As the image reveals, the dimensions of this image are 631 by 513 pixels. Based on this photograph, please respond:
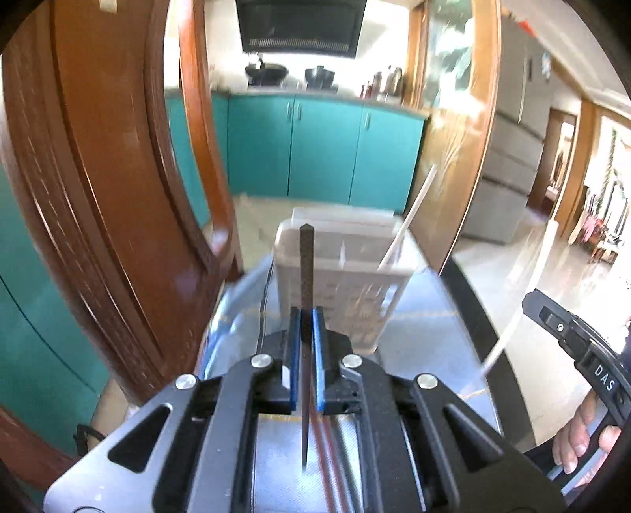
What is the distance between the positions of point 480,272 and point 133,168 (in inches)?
65.39

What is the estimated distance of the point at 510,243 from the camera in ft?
5.296

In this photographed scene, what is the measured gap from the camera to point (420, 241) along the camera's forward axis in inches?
54.51

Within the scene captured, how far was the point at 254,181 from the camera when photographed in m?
1.571

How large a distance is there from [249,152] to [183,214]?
4.607ft

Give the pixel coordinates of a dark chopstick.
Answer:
[305, 260]

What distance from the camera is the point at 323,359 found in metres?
0.078

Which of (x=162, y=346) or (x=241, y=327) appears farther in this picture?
(x=241, y=327)

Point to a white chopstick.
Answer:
(410, 215)

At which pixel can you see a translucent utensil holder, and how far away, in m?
(355, 292), 0.250 m

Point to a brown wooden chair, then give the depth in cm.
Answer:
(118, 197), 12.6 cm

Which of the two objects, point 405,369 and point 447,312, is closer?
point 405,369

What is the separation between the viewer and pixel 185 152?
0.908 m

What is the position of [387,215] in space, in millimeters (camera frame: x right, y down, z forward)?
(596, -286, 1676)

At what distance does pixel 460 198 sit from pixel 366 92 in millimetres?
1161

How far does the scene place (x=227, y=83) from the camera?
1.526 m

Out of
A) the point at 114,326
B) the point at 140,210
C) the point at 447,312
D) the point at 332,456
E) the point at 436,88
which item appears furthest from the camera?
the point at 436,88

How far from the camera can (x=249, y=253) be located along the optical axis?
3.894ft

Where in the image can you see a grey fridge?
(513, 158)

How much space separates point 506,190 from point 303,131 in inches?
60.11

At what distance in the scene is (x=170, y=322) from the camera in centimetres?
17.9

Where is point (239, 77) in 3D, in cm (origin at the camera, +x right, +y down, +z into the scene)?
(-51.7, -141.0, 150.4)
